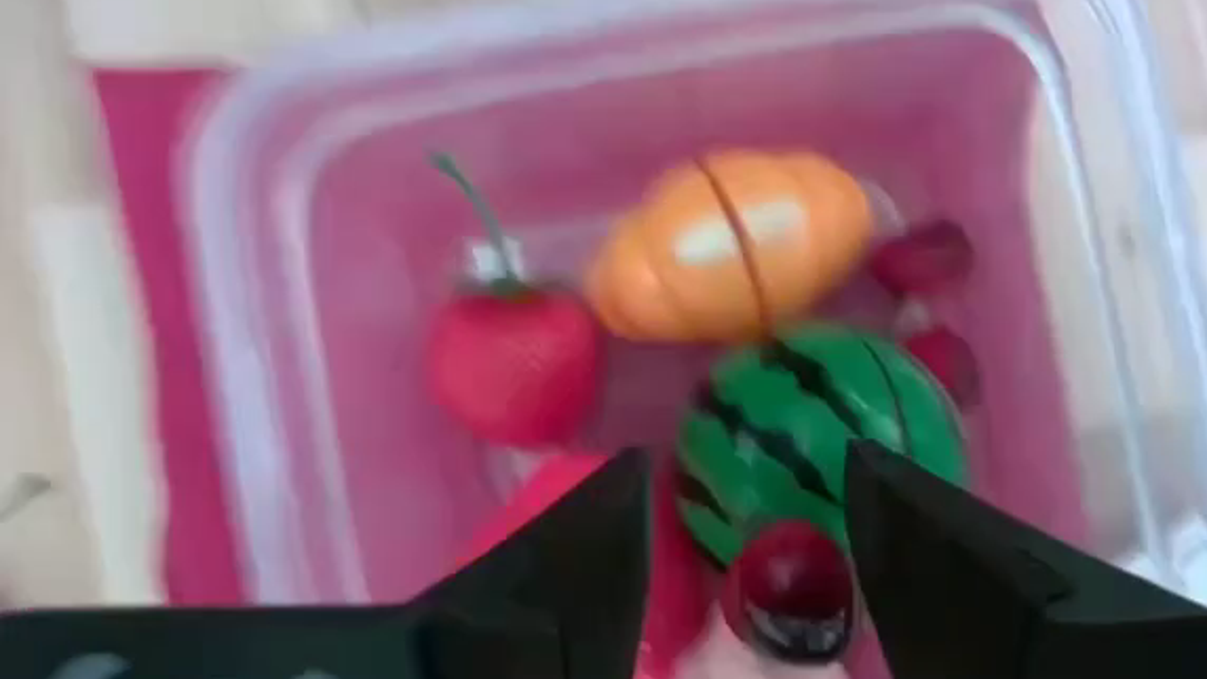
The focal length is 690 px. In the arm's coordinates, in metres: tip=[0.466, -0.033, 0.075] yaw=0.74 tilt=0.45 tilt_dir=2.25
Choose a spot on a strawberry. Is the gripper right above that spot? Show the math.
Strawberry: at (513, 361)
Spot straight below the gripper: (733, 464)
Gap right in the picture ≈ -0.046 m
Gap up in the picture ≈ 0.021 m
Picture right, in the arm's axes = (cos(yaw), sin(yaw)) = (cos(0.74), sin(0.74)) = (0.738, 0.674)
Picture up, in the arm's axes = (-sin(yaw), cos(yaw)) = (-0.674, 0.738)
Move = gap right × picture right + gap up × picture up = -0.046 × (0.738, 0.674) + 0.021 × (-0.674, 0.738) = (-0.048, -0.016) m
New position = tip + move = (0.466, -0.033) + (-0.048, -0.016) = (0.418, -0.049) m
Length of the move = √((-0.048)² + (-0.016)²) = 0.051 m
Lined up (within 0.02 m)? 0.051 ≥ 0.02, so no
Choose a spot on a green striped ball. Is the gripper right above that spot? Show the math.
Green striped ball: at (813, 422)
Spot straight below the gripper: (733, 464)
Gap right in the picture ≈ 0.014 m
Gap up in the picture ≈ 0.008 m
Picture right, in the arm's axes = (cos(yaw), sin(yaw)) = (cos(0.74), sin(0.74)) = (0.738, 0.674)
Picture up, in the arm's axes = (-sin(yaw), cos(yaw)) = (-0.674, 0.738)
Move = gap right × picture right + gap up × picture up = 0.014 × (0.738, 0.674) + 0.008 × (-0.674, 0.738) = (0.005, 0.015) m
New position = tip + move = (0.466, -0.033) + (0.005, 0.015) = (0.471, -0.018) m
Length of the move = √(0.005² + 0.015²) = 0.016 m
Lined up (within 0.02 m)? 0.016 < 0.02, so yes
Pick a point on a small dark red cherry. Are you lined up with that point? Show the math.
Small dark red cherry: at (798, 578)
Spot straight below the gripper: (733, 464)
Gap right in the picture ≈ 0.010 m
Gap up in the picture ≈ -0.019 m
Picture right, in the arm's axes = (cos(yaw), sin(yaw)) = (cos(0.74), sin(0.74)) = (0.738, 0.674)
Picture up, in the arm's axes = (-sin(yaw), cos(yaw)) = (-0.674, 0.738)
Move = gap right × picture right + gap up × picture up = 0.010 × (0.738, 0.674) + (-0.019) × (-0.674, 0.738) = (0.020, -0.007) m
New position = tip + move = (0.466, -0.033) + (0.020, -0.007) = (0.486, -0.040) m
Length of the move = √(0.020² + (-0.007)²) = 0.021 m
Lined up (within 0.02 m)? 0.021 ≥ 0.02, so no
